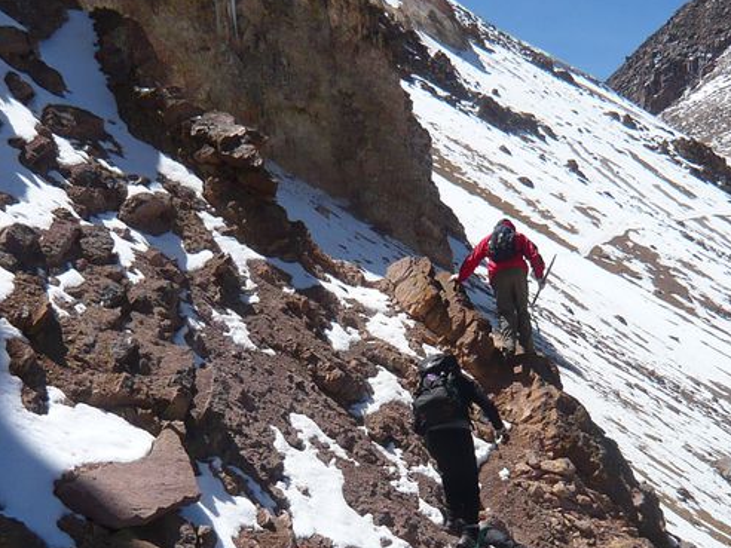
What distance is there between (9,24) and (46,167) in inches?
107

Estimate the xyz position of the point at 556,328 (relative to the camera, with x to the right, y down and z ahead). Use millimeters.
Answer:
(4377, 1268, 19210)

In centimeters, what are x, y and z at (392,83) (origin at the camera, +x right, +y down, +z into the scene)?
(59, -375, 1762)

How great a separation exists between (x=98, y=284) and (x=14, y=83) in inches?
139

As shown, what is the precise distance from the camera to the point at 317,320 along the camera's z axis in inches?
398

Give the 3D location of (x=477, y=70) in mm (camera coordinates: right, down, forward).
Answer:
(6722, -11854, 51632)

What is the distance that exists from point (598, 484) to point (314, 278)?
14.6 ft

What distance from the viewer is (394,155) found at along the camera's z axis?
17.3 metres

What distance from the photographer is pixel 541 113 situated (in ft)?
162

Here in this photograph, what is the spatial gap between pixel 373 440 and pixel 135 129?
17.6 feet

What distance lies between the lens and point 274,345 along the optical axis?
9004 millimetres

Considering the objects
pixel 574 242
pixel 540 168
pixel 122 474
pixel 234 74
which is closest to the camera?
pixel 122 474

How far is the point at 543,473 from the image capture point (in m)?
9.20

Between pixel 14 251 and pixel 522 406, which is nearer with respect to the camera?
pixel 14 251

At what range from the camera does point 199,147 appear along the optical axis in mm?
11599

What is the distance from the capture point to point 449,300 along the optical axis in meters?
11.8

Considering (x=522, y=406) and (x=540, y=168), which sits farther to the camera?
(x=540, y=168)

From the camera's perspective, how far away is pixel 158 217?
9.53 m

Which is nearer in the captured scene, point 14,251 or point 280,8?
point 14,251

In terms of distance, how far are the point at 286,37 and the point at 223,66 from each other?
158cm

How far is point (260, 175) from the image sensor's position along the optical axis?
11.4 m

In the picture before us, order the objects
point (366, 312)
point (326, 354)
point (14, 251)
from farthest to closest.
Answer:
point (366, 312)
point (326, 354)
point (14, 251)

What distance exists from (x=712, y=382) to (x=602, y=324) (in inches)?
132
